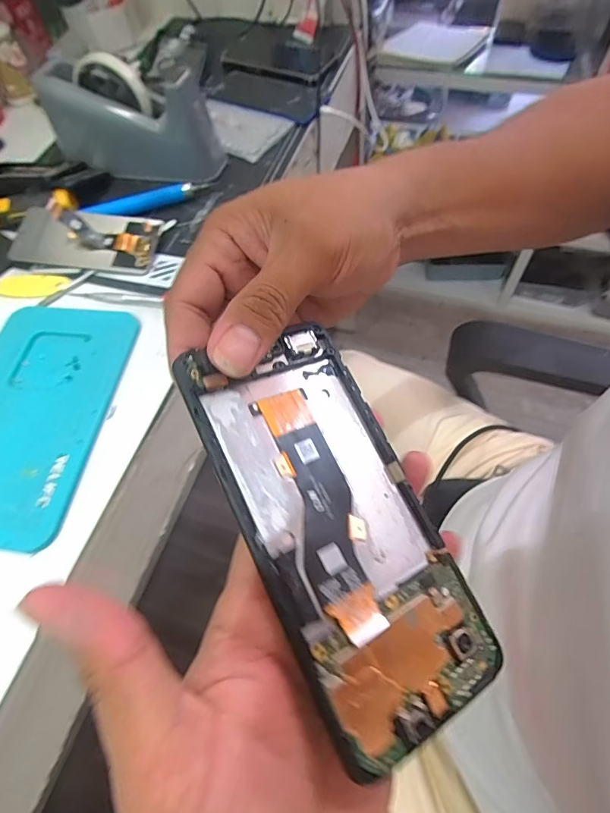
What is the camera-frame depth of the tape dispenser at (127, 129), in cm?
50.8
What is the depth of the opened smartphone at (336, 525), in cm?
17.1
